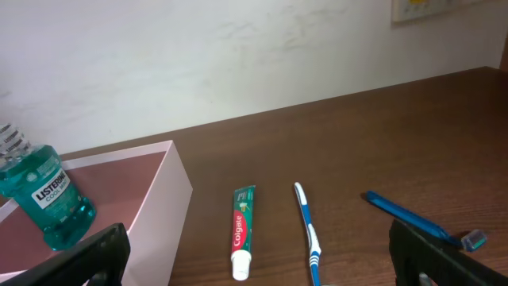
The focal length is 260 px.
The forward offset of the blue razor near column 417, row 218 from the gripper's fingertips along the tool axis is 14.5 cm.
To grasp the blue razor near column 417, row 218, the jaws have to slide right.
The lateral offset of the bottle near column 44, row 195 from the gripper fingertips is 26.0 cm left.
The toothpaste tube near column 241, row 230 lies roughly 20.8 cm from the fingertips.
With respect to the gripper tips, the lateral displacement of the blue-white toothbrush near column 306, row 230 is 6.3 cm right.
